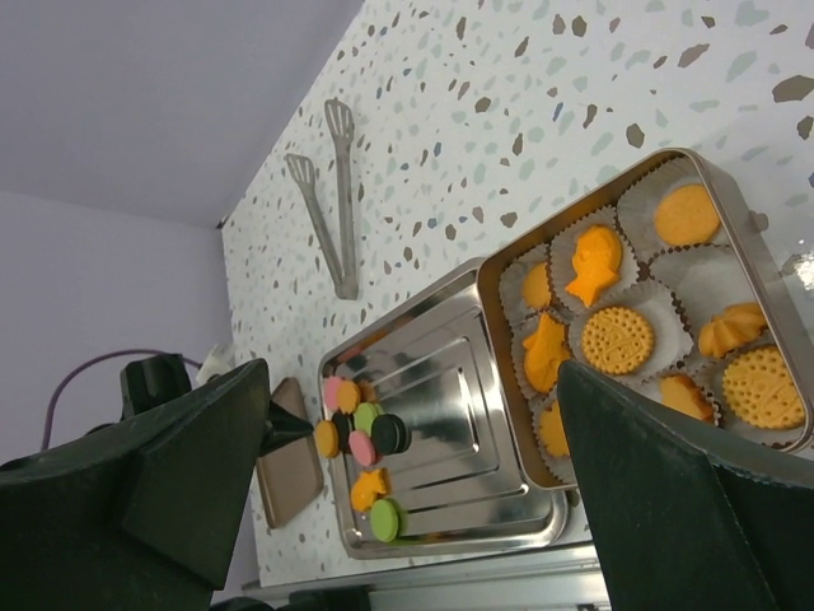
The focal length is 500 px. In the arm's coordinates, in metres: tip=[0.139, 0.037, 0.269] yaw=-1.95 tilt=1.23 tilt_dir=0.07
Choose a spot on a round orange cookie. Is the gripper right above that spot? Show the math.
Round orange cookie: pixel (617, 336)
Where the gripper would land: (724, 377)
Error right in the image ≈ -0.067 m
Error up in the image ≈ 0.029 m
Image right, in the arm's axes = (cos(yaw), sin(yaw)) = (cos(-1.95), sin(-1.95)) = (-0.370, -0.929)
Image up, in the arm's axes = (-sin(yaw), cos(yaw)) = (0.929, -0.370)
Move = error right · image right + error up · image up = -0.067 · (-0.370, -0.929) + 0.029 · (0.929, -0.370) = (0.052, 0.052) m
Target = tip + move = (0.139, 0.037) + (0.052, 0.052) = (0.191, 0.089) m
Distance to move = √(0.052² + 0.052²) = 0.074 m
Lined up (within 0.02 m)? 0.074 ≥ 0.02, so no
